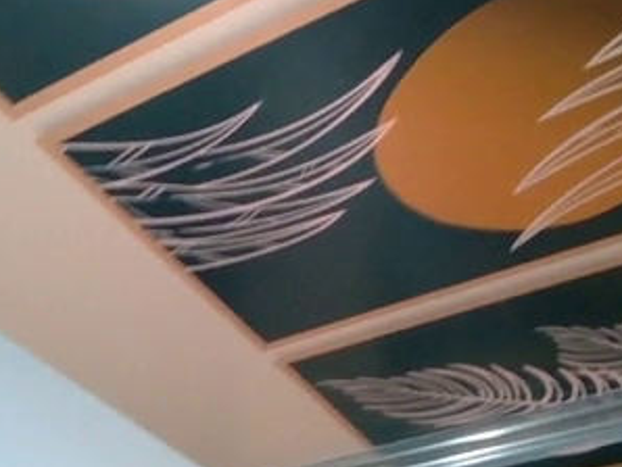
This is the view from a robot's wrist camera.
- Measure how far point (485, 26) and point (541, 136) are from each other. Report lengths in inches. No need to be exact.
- Around 4 inches
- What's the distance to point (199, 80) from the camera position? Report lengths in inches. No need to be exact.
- Around 21 inches
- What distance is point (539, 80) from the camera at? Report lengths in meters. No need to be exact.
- Around 0.56 meters
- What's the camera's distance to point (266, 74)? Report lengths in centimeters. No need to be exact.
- Around 54 centimeters
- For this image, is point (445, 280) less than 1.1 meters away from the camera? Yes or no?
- Yes
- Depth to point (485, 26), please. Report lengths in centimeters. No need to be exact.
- Around 52 centimeters
